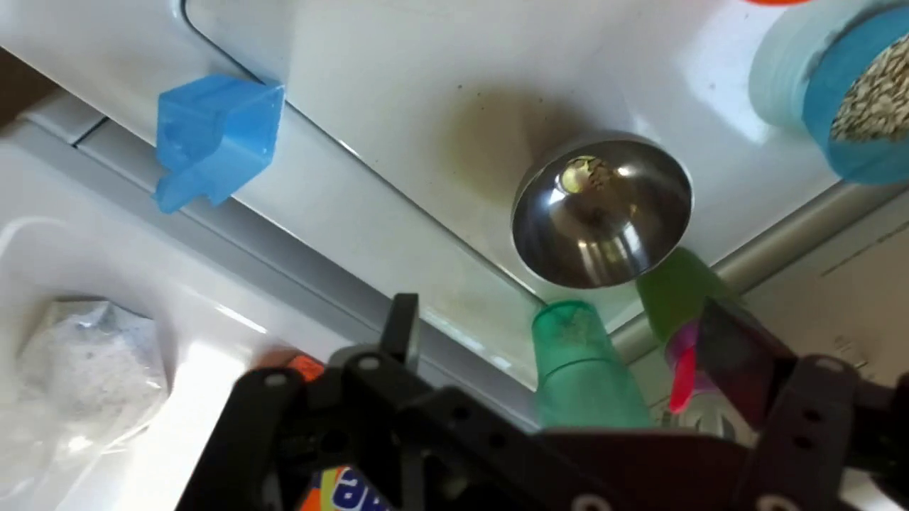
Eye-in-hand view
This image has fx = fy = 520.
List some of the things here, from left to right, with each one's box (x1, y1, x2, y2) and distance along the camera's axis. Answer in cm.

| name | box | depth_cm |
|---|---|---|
| clear plastic bag | [0, 301, 168, 511] | 46.0 |
| metal bowl | [511, 133, 693, 289] | 37.4 |
| green plastic bottle | [532, 301, 653, 428] | 39.4 |
| green plastic bottle | [636, 247, 737, 346] | 39.3 |

